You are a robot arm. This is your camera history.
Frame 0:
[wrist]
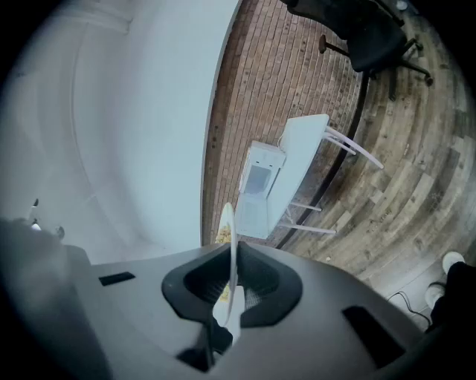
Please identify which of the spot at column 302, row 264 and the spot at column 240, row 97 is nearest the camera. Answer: the spot at column 302, row 264
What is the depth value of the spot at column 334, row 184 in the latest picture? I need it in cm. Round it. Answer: 104 centimetres
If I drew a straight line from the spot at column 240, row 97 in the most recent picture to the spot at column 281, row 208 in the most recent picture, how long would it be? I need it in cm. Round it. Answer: 97 centimetres
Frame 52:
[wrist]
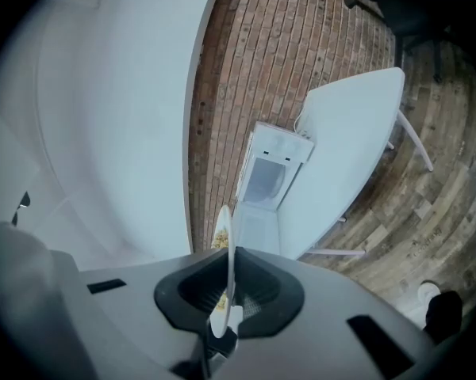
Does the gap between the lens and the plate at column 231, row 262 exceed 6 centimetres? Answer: yes
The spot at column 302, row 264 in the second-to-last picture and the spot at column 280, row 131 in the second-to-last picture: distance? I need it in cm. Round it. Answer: 111 centimetres
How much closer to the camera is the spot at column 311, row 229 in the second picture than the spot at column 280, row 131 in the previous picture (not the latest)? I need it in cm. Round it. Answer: 58 centimetres
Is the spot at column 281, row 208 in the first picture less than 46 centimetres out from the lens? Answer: no
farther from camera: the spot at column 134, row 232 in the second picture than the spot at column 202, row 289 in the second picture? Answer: yes
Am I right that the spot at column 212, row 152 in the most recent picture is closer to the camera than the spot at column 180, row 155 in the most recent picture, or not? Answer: no
